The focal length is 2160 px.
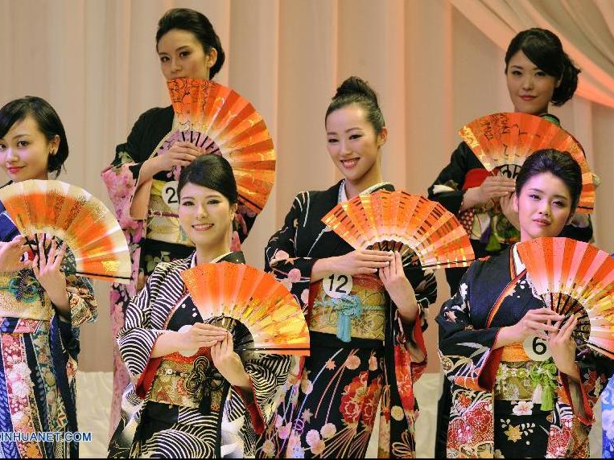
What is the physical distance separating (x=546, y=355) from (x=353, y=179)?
4.77 feet

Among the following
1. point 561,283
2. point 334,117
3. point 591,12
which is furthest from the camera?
point 591,12

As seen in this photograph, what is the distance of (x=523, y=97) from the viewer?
8992 millimetres

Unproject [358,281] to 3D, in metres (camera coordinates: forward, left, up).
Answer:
(7.58, -0.18, -0.18)

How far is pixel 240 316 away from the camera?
679 cm

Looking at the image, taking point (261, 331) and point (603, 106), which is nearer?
point (261, 331)

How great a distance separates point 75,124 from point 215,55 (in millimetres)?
2413

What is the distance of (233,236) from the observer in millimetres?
8779

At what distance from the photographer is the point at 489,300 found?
6947 millimetres

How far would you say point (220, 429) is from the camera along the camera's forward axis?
22.0ft

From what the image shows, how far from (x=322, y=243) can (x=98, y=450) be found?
2.73m

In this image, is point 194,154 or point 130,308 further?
point 194,154

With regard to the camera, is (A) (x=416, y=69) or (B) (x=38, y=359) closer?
(B) (x=38, y=359)

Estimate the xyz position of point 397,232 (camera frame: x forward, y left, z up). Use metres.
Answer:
(7.44, -0.31, -0.01)

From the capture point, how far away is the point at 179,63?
30.1ft

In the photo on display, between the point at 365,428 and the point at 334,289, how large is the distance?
499 millimetres

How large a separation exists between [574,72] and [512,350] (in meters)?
2.71

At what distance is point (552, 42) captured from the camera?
29.6 ft

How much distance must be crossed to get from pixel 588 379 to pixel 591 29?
4930 mm

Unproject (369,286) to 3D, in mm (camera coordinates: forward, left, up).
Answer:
(7557, -219, -198)

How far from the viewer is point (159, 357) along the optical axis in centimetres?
684

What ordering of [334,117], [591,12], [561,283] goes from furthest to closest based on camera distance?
[591,12] > [334,117] > [561,283]

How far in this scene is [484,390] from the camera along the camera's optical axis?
22.3ft
